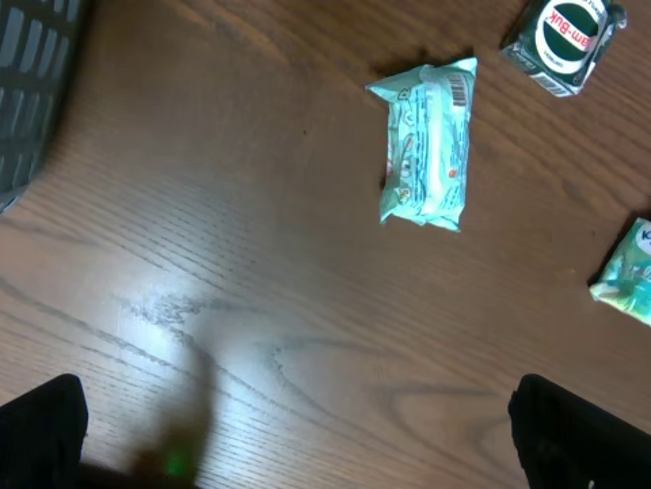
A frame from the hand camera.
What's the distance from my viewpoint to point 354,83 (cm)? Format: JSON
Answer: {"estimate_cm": 33.1}
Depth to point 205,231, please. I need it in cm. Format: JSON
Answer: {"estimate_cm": 33.9}
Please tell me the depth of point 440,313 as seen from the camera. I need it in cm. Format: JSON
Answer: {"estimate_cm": 38.3}
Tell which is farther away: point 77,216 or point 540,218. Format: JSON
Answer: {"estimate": "point 540,218"}
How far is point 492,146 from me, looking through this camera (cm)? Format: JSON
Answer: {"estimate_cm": 35.7}
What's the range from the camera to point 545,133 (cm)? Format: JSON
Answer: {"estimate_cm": 36.1}
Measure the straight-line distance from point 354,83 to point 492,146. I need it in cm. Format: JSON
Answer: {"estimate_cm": 12.1}
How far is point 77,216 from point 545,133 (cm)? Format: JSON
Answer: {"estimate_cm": 37.2}
